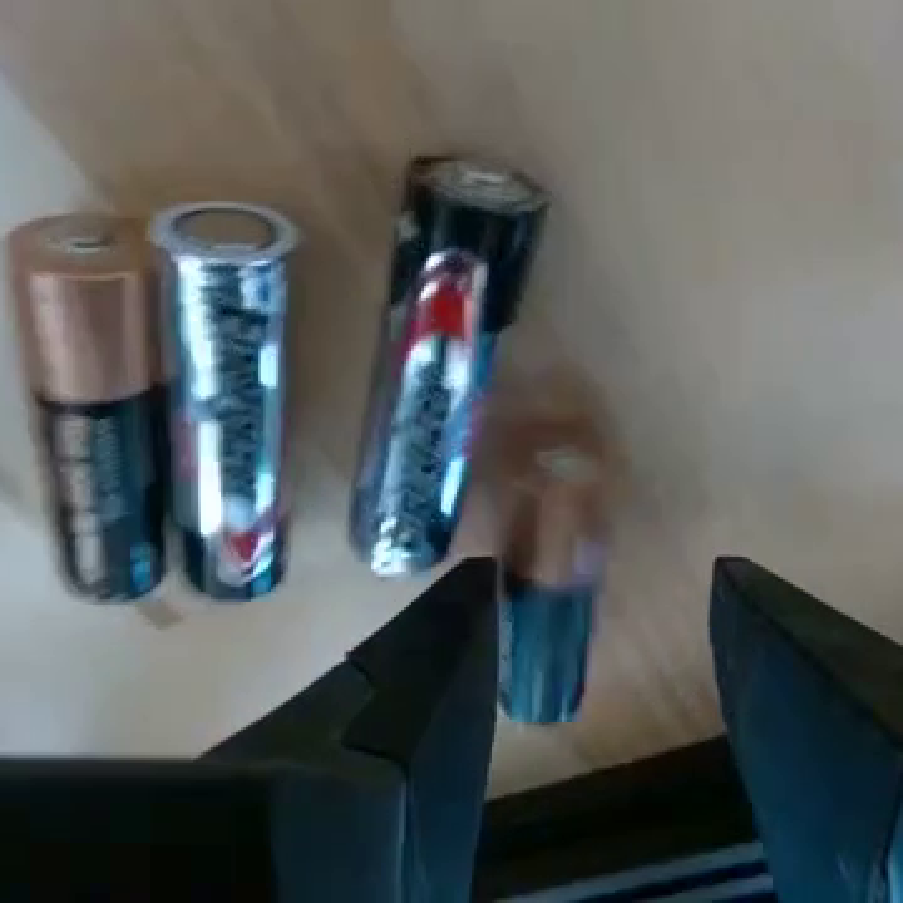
How long is it, the copper-topped dark battery at x=79, y=252? (in m) A rough figure will do.
Answer:
0.05
